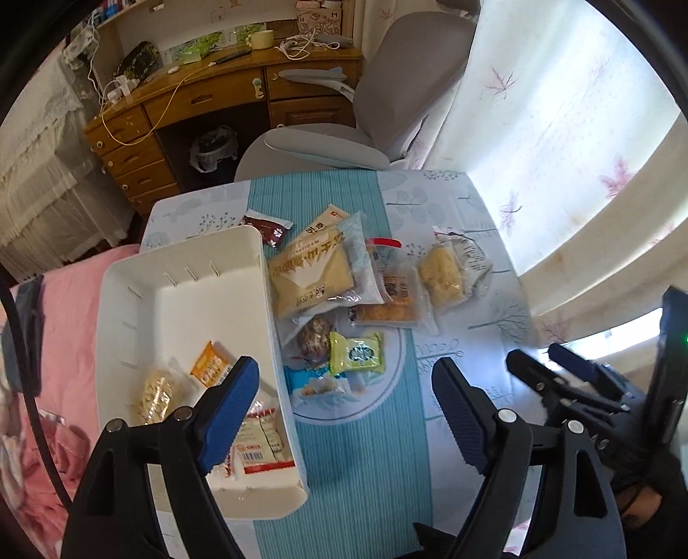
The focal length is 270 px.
Question: Which is farther away in this picture, the spot at (240, 369) or the table located at (465, 201)? Use a full sentence.
Answer: Out of the spot at (240, 369) and the table located at (465, 201), the one further from the camera is the table located at (465, 201).

Question: What is the distance between the camera and the white bin located at (128, 310) in m? Use a full sentence.
Answer: From where the picture was taken, the white bin located at (128, 310) is about 0.312 meters away.

Question: Which object, the spot at (471, 359) or the spot at (373, 186), has more distance to the camera? Use a full sentence.
Answer: When the spot at (471, 359) and the spot at (373, 186) are compared by camera distance, the farther is the spot at (373, 186).

Question: Measure how far the table located at (465, 201) and the spot at (471, 359) are from each other. Report lengths in m. Use a full sentence.
Answer: Measured point to point, the table located at (465, 201) and the spot at (471, 359) are 0.296 meters apart.

